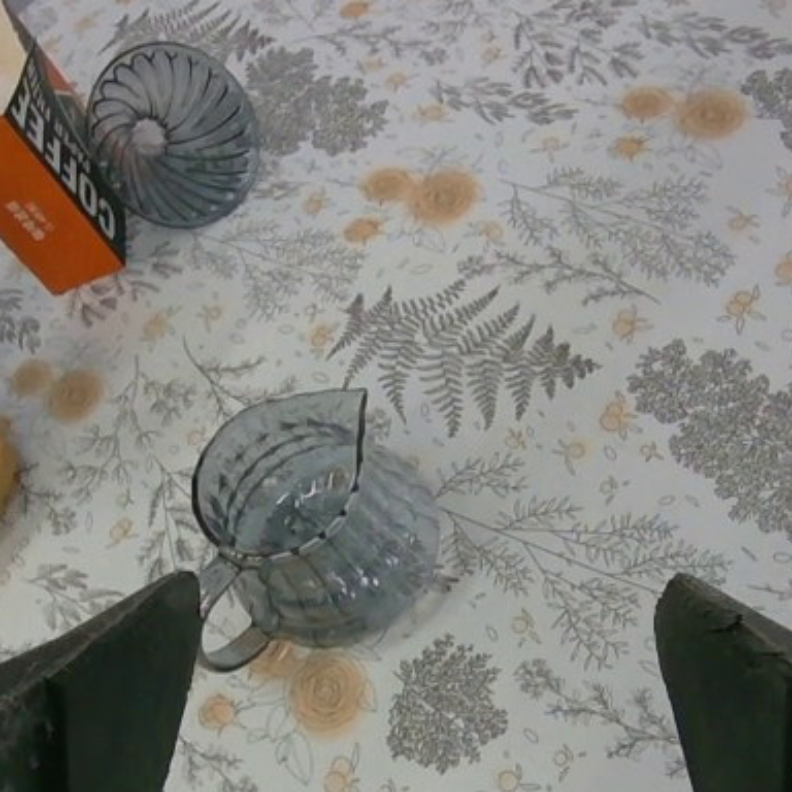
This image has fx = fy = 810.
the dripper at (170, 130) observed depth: 0.57 meters
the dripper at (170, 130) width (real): 0.11 meters
